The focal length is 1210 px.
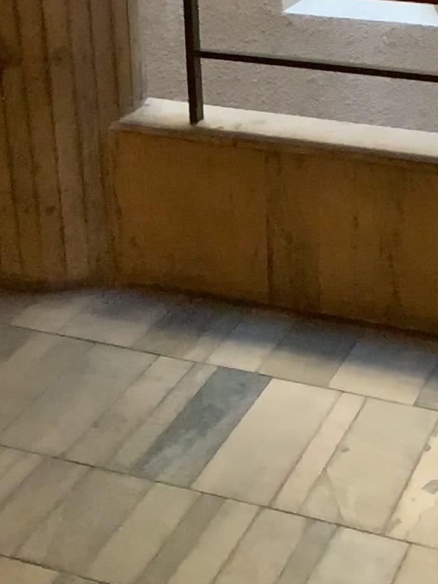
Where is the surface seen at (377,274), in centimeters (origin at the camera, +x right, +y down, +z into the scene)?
(41, -5, 315)

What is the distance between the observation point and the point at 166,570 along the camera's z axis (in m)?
2.43

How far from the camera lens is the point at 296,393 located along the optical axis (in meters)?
2.95

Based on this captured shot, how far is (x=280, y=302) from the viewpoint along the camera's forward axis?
3317 mm

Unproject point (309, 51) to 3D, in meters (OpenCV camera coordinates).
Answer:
(0.23, -0.62, 3.10)

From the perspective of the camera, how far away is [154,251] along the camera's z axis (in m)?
3.42

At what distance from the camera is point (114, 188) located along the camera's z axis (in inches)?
134

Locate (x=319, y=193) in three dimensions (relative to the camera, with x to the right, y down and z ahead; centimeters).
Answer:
(26, -25, 313)

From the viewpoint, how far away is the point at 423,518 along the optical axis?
8.24ft

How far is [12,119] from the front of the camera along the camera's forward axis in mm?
3210

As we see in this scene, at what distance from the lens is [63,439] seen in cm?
283

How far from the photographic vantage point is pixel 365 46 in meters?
3.04
